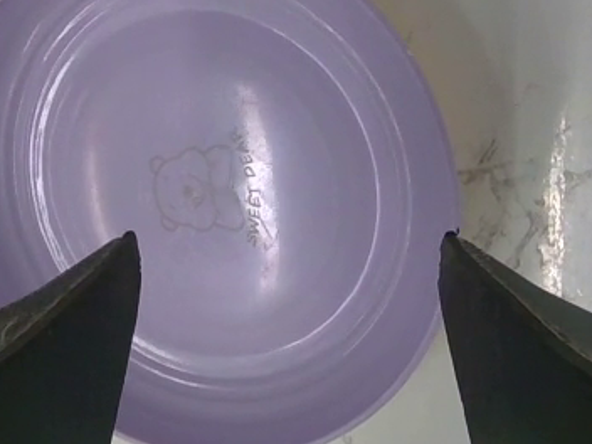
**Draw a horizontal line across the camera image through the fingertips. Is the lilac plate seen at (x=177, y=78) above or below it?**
Above

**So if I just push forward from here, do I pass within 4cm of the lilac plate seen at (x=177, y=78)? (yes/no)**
No

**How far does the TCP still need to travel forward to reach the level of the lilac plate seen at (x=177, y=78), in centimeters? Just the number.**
10.6

